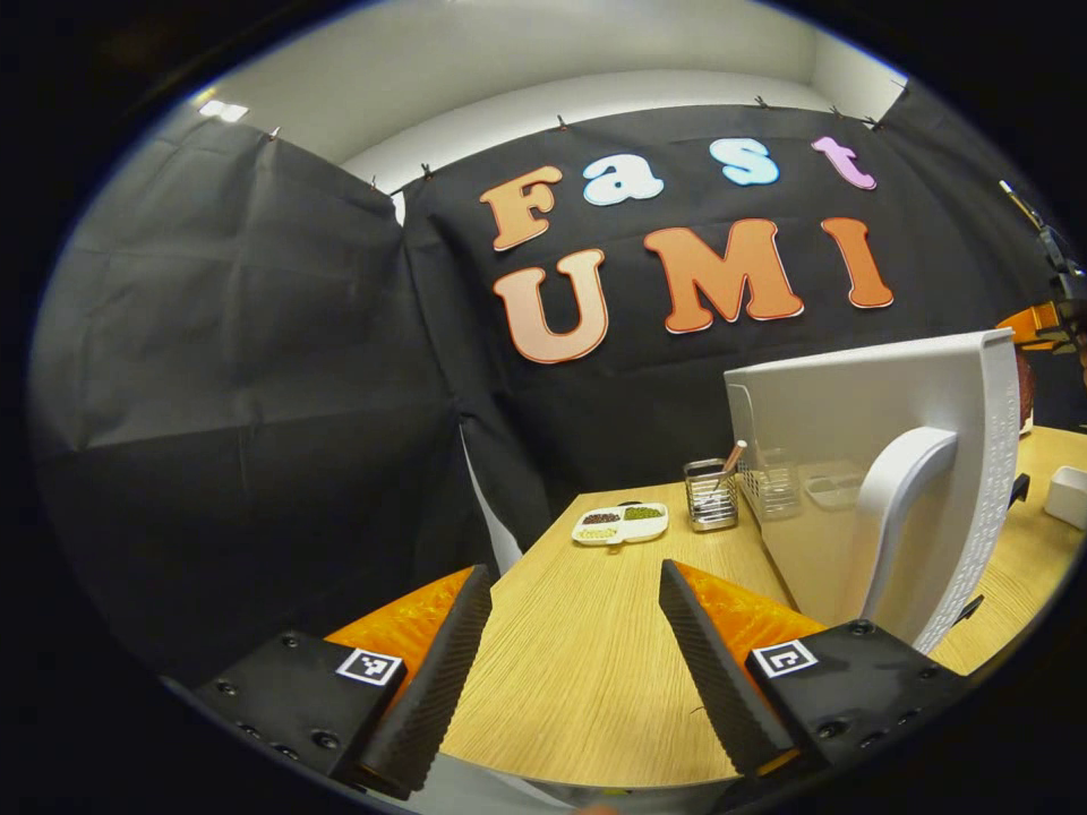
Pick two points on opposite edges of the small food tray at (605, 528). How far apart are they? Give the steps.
Actual span ≈ 16.5 cm
Edge pixels: (572, 531), (669, 518)
Apparent span = √((669 − 572)² + (531 − 518)²) = 98 px
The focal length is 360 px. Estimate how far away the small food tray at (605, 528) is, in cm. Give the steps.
Distance from the camera = focal length × actual span ÷ apparent span = 360 × 16.5 ÷ 98 = 60.6 cm
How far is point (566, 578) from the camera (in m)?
0.422
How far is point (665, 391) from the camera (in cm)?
87.5
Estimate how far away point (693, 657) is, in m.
0.084
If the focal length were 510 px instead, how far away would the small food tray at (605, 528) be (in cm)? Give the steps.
Distance from the camera = focal length × actual span ÷ apparent span = 510 × 16.5 ÷ 98 = 85.9 cm
